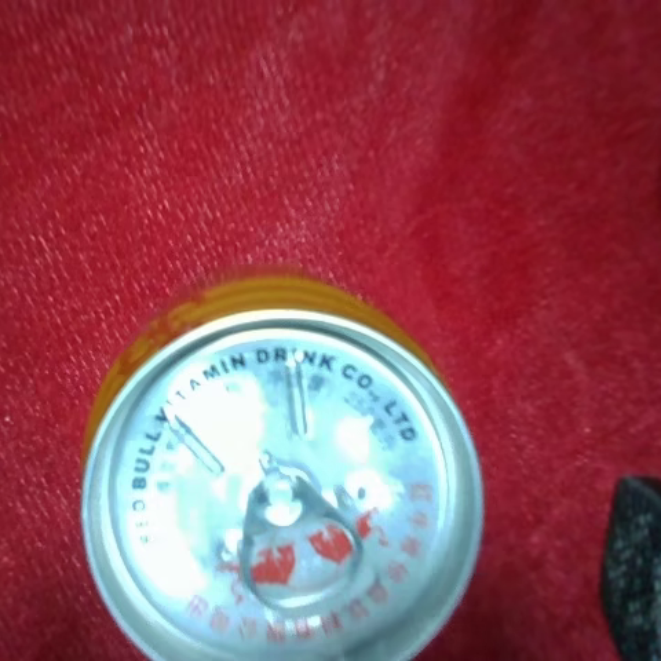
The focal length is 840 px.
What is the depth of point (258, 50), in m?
0.203
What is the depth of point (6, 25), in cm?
19.9
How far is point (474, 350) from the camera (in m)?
0.215
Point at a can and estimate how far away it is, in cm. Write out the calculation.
Pixel: (281, 489)
Endpoints: (86, 468), (478, 468)
Apparent size = 478 − 86 = 392 px
Actual size ≈ 5.8 cm
Distance from the camera = focal length × actual size / apparent size = 840 × 5.8 / 392 = 12.4 cm
